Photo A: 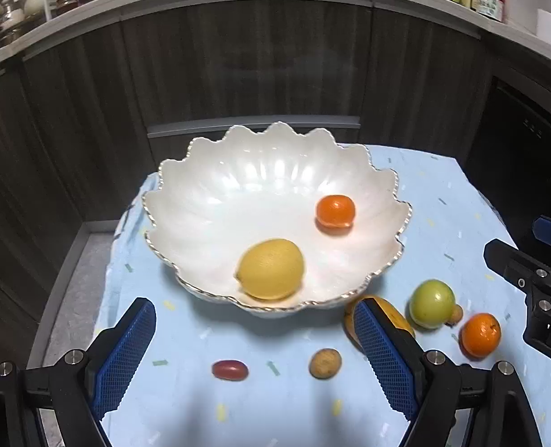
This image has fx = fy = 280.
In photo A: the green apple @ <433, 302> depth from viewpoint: 219 millimetres.
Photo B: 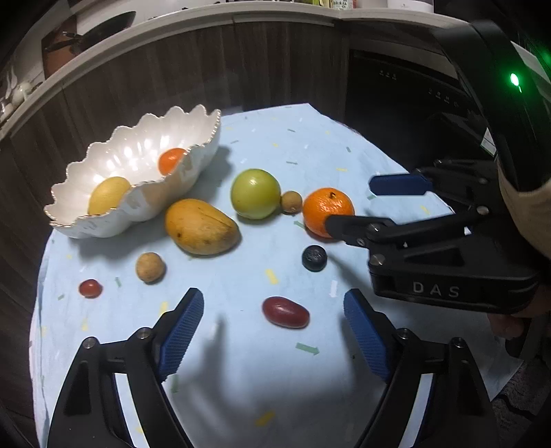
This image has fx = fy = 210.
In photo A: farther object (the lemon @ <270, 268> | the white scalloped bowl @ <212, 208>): The white scalloped bowl.
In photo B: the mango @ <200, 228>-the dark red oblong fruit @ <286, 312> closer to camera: The dark red oblong fruit.
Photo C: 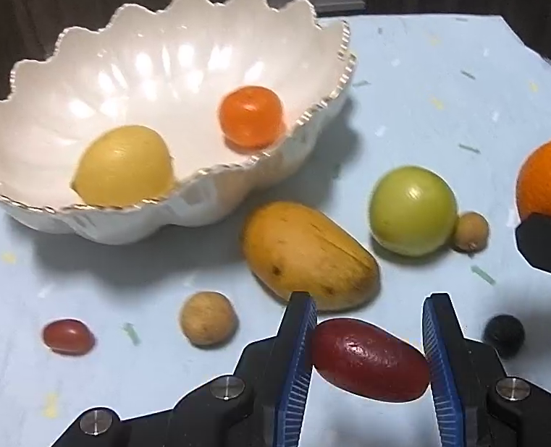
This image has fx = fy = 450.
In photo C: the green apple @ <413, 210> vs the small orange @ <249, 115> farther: The small orange.
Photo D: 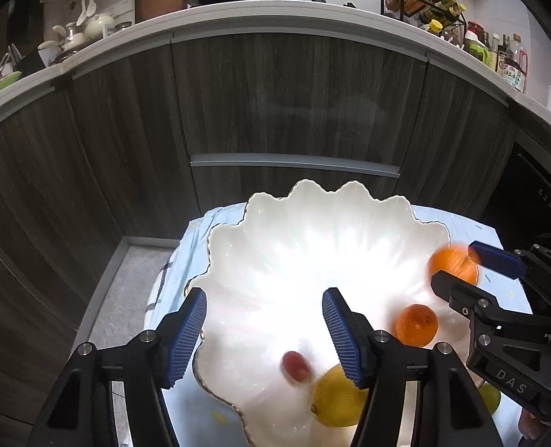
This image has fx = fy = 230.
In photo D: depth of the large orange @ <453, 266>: 117 millimetres.
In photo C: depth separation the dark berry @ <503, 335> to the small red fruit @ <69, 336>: 28 millimetres.
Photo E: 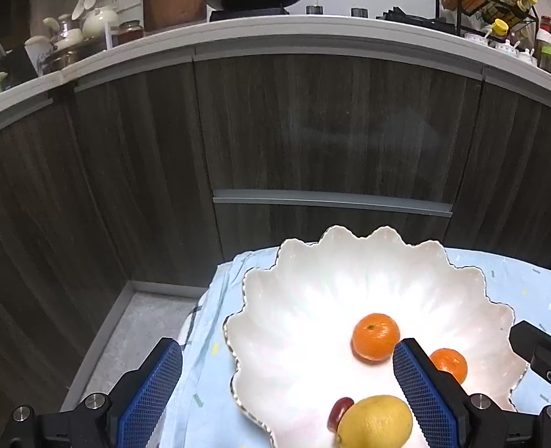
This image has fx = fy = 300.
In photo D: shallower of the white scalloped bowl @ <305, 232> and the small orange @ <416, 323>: The small orange.
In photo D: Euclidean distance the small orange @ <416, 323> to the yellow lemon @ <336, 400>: 106 millimetres.
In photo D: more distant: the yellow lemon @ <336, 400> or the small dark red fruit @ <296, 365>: The small dark red fruit.
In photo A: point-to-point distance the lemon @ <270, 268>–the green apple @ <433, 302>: 156 millimetres.
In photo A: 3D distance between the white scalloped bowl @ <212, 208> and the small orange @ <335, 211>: 152 millimetres.
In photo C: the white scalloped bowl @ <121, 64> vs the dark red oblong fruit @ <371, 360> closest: The dark red oblong fruit.
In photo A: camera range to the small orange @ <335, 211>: 302 millimetres.
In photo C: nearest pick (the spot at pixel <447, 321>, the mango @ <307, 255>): The spot at pixel <447, 321>.
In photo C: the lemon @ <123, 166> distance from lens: 236 millimetres.
